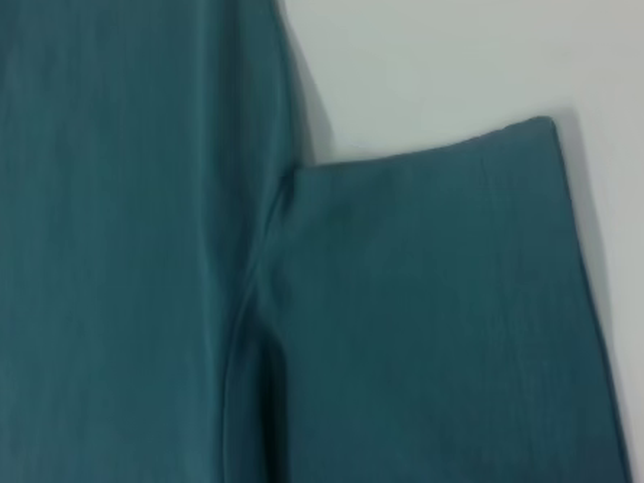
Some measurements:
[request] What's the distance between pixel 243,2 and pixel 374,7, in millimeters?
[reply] 54 mm
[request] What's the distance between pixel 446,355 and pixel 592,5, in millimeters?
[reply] 99 mm
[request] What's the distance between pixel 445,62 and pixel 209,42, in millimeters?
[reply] 95 mm
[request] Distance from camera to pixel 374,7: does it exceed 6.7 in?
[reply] yes
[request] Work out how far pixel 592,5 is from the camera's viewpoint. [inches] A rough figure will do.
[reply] 9 in
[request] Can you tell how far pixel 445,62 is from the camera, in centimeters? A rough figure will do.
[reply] 25 cm
